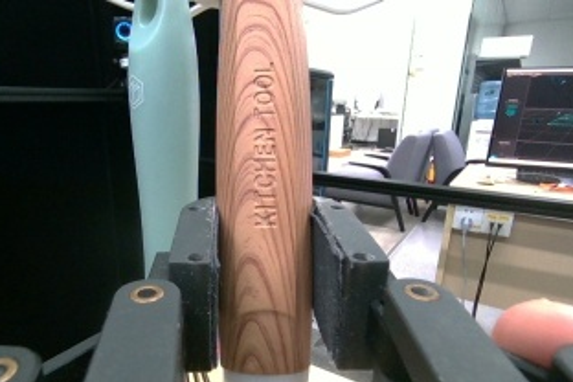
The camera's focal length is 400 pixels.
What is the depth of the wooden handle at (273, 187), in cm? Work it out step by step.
Real span ≈ 2.3 cm
Edges: (217, 187), (311, 187)
Apparent span = 311 - 217 = 94 px
Depth = focal length · real span / apparent span = 400 · 2.3 / 94 = 9.8 cm
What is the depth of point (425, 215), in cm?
337.3
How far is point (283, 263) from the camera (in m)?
0.09
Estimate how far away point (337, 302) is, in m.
0.08
